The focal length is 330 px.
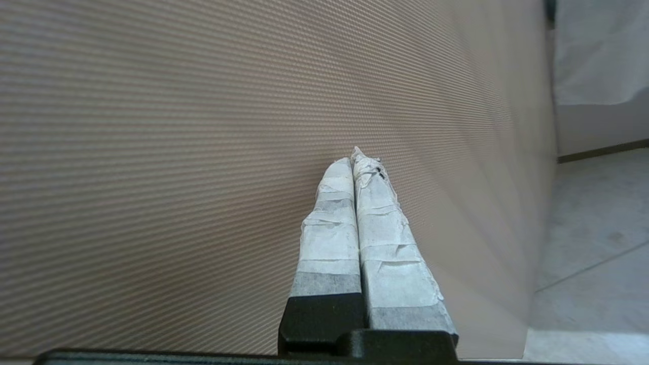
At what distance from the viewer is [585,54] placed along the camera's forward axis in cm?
47.2

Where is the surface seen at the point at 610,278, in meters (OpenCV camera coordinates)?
(0.547, 0.181, 0.621)

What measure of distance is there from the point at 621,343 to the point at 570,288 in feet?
0.36

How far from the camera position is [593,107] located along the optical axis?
56.1 centimetres

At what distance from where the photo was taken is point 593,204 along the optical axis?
2.251 ft

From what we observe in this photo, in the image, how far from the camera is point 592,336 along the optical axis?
601 millimetres

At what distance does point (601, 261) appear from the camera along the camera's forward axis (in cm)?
63.8

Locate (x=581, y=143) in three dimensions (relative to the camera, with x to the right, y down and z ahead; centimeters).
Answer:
(52.7, -8.3, 66.5)

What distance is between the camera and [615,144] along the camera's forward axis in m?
0.66

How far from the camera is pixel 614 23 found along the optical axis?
43.0 centimetres

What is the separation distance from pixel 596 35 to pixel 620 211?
0.40 m

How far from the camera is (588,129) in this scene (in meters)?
0.62

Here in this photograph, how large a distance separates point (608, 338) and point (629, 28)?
0.53 meters

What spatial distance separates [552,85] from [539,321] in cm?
46.2

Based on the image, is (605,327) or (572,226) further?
(572,226)

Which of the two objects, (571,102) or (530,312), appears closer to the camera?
(571,102)

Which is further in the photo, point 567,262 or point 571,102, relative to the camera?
point 567,262

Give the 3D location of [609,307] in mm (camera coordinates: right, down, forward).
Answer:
(529, 232, 604)

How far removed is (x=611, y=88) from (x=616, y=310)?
0.40m

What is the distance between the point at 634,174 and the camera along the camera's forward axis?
66.7cm

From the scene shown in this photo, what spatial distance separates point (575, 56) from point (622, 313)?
0.47m
